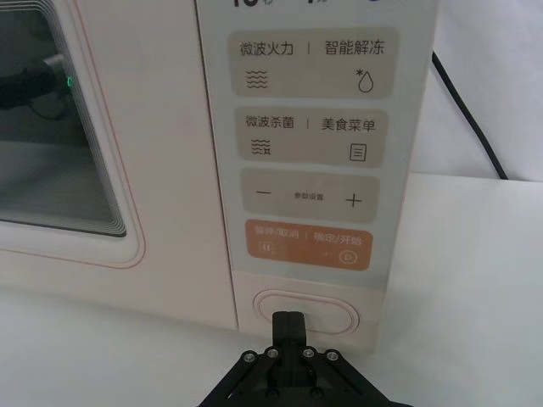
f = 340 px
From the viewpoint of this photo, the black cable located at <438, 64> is 0.352 m away.
